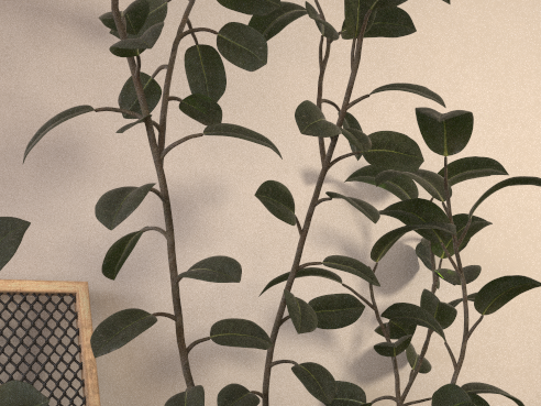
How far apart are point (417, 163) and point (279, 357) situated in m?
0.75

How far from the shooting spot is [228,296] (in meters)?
2.60

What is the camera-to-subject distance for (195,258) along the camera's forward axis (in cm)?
257

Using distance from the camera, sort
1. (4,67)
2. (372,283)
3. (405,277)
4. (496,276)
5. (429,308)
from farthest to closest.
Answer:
1. (496,276)
2. (405,277)
3. (429,308)
4. (4,67)
5. (372,283)

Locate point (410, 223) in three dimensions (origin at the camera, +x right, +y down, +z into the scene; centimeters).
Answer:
(34, 5, 232)

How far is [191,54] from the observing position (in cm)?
214

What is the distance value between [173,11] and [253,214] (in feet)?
1.92

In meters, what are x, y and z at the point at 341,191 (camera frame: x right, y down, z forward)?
(0.21, -0.03, 2.87)

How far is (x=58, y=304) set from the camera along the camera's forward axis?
7.47ft

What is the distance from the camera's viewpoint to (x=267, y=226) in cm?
271

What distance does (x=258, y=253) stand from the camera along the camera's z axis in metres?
2.68

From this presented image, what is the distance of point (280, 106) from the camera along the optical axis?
2.81 m

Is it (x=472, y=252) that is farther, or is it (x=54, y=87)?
(x=472, y=252)

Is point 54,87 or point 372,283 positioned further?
point 54,87

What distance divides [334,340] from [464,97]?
0.98 metres

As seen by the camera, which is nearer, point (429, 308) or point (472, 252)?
point (429, 308)

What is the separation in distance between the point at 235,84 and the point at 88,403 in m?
1.00

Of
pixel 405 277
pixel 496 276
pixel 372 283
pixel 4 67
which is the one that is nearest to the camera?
pixel 372 283

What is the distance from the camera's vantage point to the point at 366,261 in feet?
9.40

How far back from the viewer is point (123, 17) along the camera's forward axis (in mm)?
1825

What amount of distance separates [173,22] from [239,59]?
732 millimetres

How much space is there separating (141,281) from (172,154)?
35cm

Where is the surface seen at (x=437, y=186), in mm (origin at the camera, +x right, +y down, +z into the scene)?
(409, -40, 2375)
